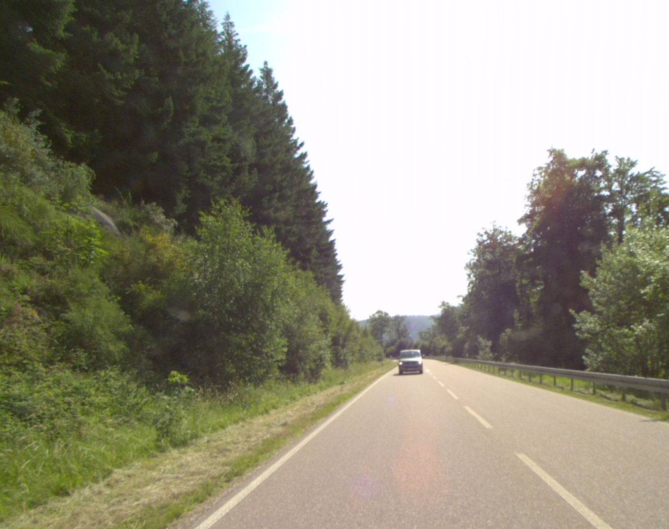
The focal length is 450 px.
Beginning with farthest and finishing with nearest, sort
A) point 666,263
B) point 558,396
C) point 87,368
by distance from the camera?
point 558,396, point 666,263, point 87,368

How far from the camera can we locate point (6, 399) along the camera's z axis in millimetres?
7844

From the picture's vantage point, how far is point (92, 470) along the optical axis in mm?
6241

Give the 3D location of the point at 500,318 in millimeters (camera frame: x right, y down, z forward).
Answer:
(28763, 8922, 73594)

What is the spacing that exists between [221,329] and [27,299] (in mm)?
4559

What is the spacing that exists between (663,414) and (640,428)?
76.9 inches

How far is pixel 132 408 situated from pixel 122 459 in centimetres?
309

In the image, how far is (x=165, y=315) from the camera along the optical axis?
15.2 meters

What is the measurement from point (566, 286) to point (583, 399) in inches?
1257

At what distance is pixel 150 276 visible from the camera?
1710 cm

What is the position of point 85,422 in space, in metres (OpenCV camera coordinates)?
(-4.57, 3.00, 8.80)

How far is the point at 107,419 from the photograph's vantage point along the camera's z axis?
9292 mm

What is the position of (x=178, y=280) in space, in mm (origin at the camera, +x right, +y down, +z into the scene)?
(-5009, 671, 16245)

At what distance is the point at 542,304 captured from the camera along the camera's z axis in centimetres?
4406

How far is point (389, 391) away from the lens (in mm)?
19038

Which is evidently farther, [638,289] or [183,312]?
[638,289]

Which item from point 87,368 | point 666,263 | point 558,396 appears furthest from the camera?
point 558,396

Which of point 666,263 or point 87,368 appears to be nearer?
point 87,368

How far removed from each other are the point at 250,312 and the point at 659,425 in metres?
11.9

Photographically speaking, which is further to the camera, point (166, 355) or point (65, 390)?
point (166, 355)

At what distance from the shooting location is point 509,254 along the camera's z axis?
71.1 meters

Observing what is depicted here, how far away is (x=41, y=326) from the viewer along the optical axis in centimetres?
1173

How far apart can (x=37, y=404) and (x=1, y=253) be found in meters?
6.43
